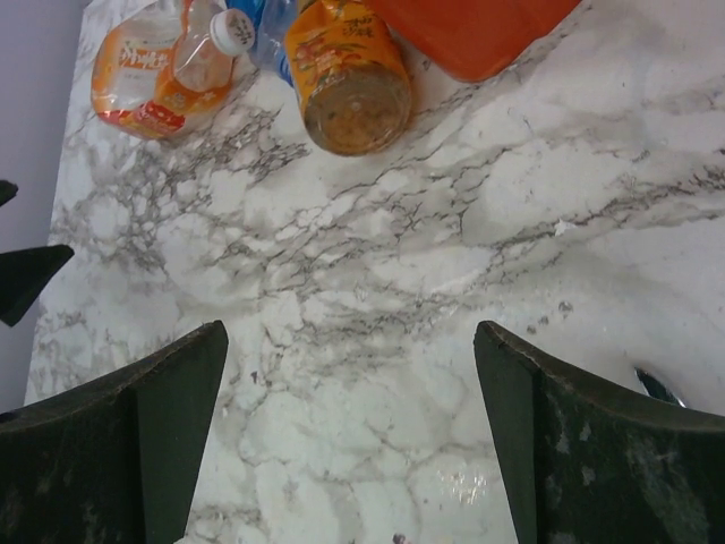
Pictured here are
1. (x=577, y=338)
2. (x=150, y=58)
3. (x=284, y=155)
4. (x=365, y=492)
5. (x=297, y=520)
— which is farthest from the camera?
(x=150, y=58)

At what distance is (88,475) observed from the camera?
77 mm

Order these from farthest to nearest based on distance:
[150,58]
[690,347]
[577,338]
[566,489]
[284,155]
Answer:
1. [150,58]
2. [284,155]
3. [577,338]
4. [690,347]
5. [566,489]

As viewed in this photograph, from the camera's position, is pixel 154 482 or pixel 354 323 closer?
pixel 154 482

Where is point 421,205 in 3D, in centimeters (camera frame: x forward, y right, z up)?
(25.9, 3.2, 4.0)

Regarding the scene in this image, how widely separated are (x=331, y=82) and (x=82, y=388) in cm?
18.6

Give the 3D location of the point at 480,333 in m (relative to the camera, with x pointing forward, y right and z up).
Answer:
(0.143, 0.037, -0.019)

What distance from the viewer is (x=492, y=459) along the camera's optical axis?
21.6 centimetres

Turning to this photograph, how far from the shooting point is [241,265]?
1.171 ft

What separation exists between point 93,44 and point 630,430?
2.673ft

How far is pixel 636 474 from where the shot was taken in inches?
2.38

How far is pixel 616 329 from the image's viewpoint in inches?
7.46

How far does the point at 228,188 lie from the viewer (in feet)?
1.256

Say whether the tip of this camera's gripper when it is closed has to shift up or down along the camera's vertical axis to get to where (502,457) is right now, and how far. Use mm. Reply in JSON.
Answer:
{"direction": "down", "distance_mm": 31}

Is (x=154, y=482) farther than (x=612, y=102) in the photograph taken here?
No

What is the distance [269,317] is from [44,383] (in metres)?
0.467

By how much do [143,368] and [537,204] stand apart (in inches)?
7.35

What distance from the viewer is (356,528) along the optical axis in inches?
10.20

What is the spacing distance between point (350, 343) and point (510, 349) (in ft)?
0.567

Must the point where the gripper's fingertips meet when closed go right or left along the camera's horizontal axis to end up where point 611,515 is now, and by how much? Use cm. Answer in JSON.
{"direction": "right", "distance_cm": 4.4}

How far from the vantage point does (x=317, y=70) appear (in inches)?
9.08

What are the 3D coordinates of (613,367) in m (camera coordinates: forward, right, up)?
(0.189, 0.106, -0.040)

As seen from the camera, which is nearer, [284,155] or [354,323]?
[354,323]

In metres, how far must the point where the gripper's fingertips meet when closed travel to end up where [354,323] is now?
0.131

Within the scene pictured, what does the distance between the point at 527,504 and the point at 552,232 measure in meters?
0.141

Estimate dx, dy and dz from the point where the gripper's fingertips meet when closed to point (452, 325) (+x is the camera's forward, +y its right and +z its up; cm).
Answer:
(8.8, 5.2, -0.7)

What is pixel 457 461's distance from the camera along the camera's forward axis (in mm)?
226
